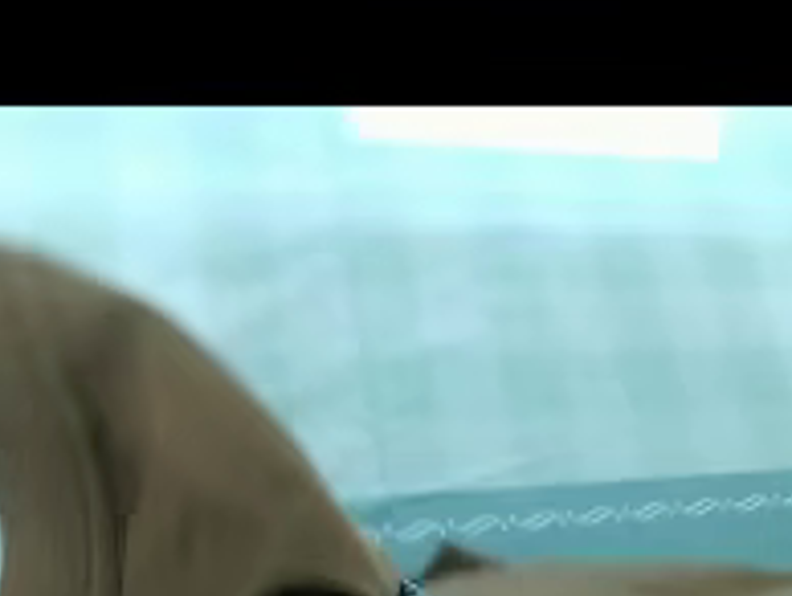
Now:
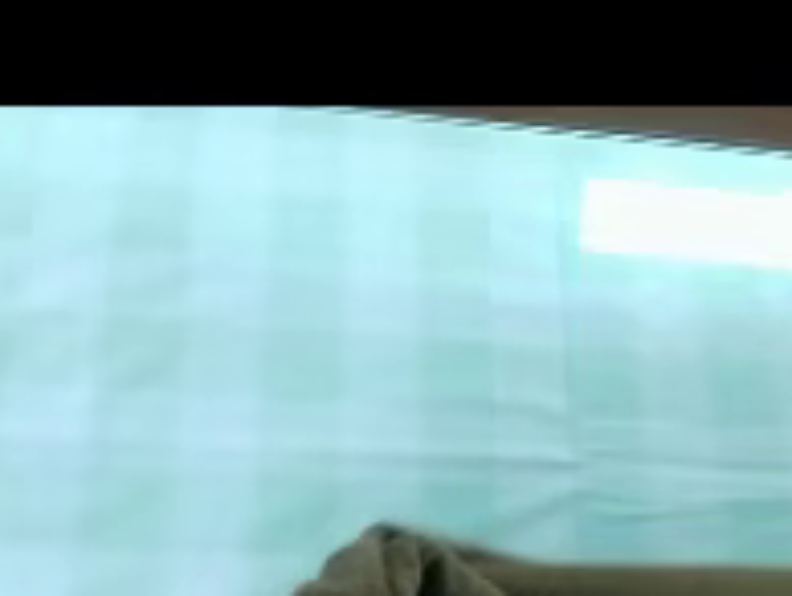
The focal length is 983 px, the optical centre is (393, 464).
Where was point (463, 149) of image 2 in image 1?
out of view
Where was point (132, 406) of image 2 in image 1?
out of view
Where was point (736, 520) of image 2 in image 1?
[474, 256]
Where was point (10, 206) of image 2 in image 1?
out of view
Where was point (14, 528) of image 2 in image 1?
out of view
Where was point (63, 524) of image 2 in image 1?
out of view
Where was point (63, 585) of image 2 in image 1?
out of view
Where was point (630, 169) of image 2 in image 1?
out of view
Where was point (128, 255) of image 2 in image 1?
out of view
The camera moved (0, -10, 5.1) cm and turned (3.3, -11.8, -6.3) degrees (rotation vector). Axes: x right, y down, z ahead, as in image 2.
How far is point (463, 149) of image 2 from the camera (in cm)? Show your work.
Match in image 1: out of view, so can't triangulate
Depth ≈ 52.1 cm
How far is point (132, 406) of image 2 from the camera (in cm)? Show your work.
Match in image 1: out of view, so can't triangulate
Depth ≈ 44.7 cm
